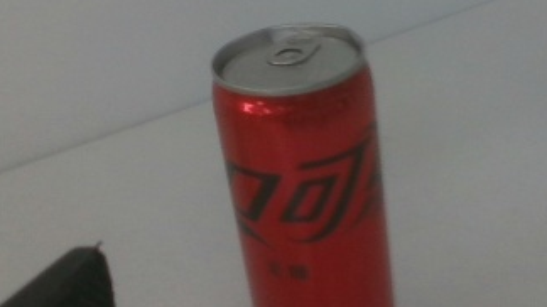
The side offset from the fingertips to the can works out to 1.1 centimeters left.
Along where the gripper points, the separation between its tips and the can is 12.0 centimeters.
